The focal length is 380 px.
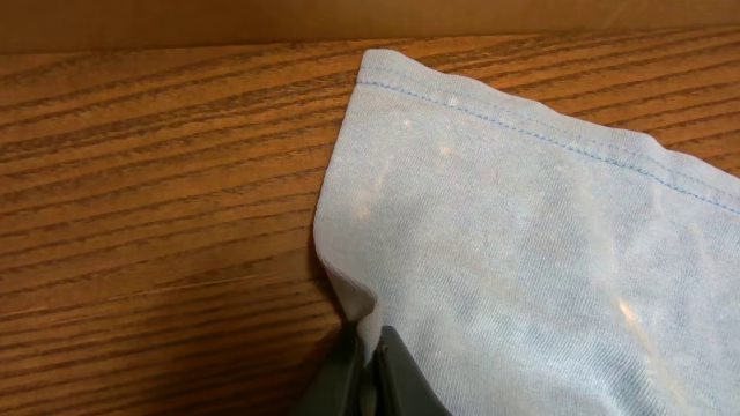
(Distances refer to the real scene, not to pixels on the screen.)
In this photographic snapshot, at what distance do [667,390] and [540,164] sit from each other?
0.250 ft

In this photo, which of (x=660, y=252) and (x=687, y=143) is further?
(x=687, y=143)

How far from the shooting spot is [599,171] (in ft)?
0.431

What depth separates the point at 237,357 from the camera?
9.9 centimetres

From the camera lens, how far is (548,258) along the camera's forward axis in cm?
11.8

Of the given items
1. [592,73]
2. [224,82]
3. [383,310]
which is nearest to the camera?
[383,310]

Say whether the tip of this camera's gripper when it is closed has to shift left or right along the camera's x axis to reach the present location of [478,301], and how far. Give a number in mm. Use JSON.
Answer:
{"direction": "right", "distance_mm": 33}

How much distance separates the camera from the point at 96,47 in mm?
127

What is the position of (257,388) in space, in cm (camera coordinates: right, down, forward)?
(-2.9, 4.7, 9.7)

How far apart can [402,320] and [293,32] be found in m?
0.107

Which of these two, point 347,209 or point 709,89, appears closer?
point 347,209

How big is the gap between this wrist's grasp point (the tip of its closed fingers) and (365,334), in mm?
5

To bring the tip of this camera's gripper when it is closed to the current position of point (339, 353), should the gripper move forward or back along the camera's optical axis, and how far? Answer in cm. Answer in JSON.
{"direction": "back", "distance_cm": 2.0}

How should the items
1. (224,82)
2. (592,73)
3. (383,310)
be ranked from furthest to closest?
(592,73) → (224,82) → (383,310)

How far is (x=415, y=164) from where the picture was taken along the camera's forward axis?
12.5 centimetres

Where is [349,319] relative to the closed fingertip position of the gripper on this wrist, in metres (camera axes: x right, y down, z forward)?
(-0.005, -0.002, 0.011)

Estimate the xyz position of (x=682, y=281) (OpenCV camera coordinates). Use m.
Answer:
(0.102, 0.024, 0.122)

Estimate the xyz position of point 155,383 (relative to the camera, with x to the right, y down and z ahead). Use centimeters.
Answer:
(-5.5, 4.4, 9.5)

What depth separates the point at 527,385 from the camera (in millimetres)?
103

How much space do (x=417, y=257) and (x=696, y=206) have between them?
104mm

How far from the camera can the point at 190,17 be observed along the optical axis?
0.123 metres

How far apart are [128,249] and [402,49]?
0.117 m

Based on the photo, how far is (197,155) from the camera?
0.119 metres

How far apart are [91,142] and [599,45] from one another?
199 millimetres

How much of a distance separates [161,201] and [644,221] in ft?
0.515

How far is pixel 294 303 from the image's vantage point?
106 mm

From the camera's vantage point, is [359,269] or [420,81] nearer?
[359,269]
